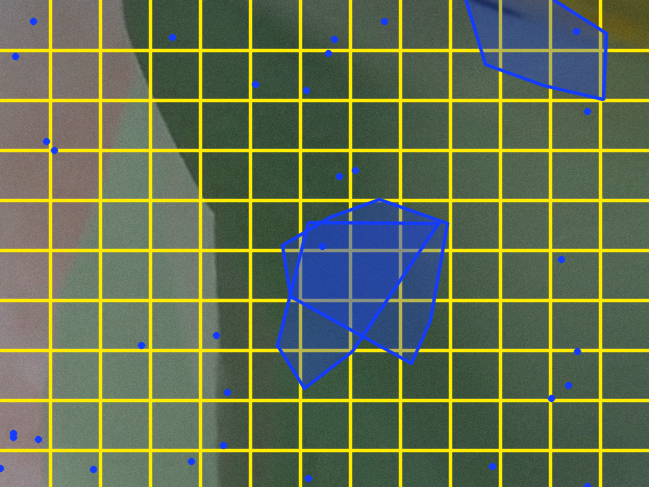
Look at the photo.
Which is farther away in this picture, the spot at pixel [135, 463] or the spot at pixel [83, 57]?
the spot at pixel [83, 57]

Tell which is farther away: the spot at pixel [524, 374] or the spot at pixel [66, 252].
the spot at pixel [66, 252]

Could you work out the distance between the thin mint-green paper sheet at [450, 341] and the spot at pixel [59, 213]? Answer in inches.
2.7 inches

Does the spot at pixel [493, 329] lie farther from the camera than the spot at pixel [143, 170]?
nope

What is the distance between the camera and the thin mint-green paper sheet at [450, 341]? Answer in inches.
4.0 inches

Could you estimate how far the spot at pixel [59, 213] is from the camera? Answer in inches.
5.2 inches

